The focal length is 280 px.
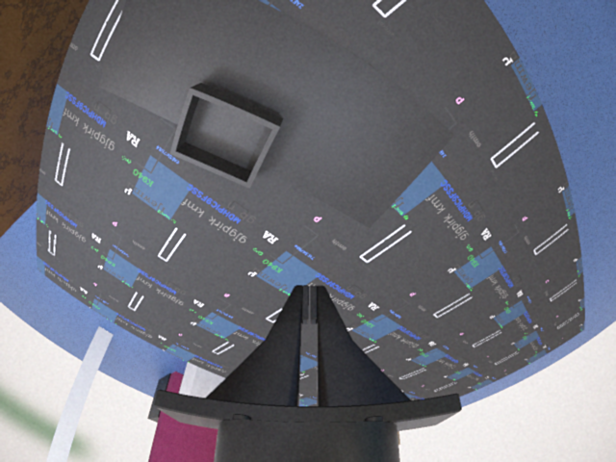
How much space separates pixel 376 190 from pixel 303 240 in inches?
6.02

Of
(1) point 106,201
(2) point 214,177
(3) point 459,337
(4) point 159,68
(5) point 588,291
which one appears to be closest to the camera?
(4) point 159,68

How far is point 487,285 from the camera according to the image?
0.56 meters

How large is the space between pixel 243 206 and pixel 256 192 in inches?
1.41

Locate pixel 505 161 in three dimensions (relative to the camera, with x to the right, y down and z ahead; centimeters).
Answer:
(32.0, -11.3, 37.4)

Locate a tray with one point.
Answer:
(224, 134)

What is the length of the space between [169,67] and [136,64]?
0.187 ft

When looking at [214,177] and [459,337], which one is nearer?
[214,177]

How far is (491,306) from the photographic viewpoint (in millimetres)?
613

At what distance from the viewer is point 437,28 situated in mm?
268

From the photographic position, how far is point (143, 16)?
0.848 ft

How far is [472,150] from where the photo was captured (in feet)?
1.21

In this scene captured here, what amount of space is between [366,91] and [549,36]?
3.483 ft

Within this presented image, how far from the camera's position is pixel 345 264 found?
0.52 metres

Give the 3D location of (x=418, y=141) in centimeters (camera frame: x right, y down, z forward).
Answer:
(15.6, -12.6, 36.9)

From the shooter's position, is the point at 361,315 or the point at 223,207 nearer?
the point at 223,207

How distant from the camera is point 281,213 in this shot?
45.7 centimetres

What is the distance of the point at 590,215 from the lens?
3.629ft
